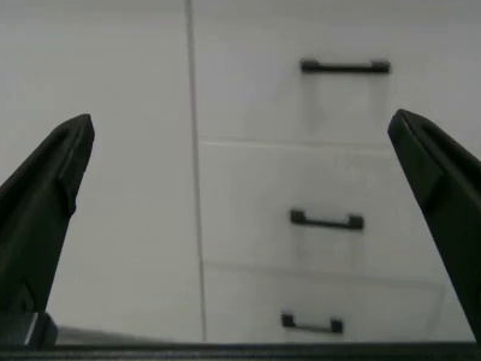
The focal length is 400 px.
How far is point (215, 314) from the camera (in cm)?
69.9
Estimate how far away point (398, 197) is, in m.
0.542
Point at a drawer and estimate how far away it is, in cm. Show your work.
Pixel: (384, 312)
Endpoints: (206, 303), (438, 303)
Apparent size = 438 - 206 = 232 px
Physical size ≈ 37.4 cm
Depth = focal length * physical size / apparent size = 400 * 37.4 / 232 = 64.5 cm
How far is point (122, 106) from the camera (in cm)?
55.3
